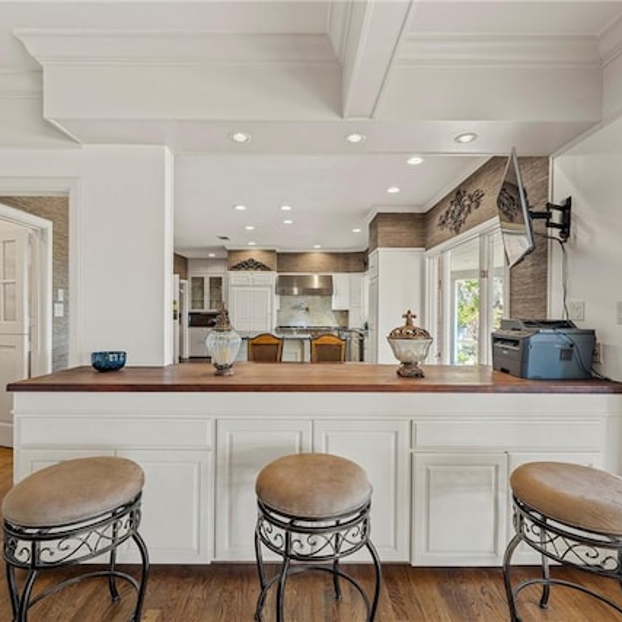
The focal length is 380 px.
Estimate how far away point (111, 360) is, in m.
2.148
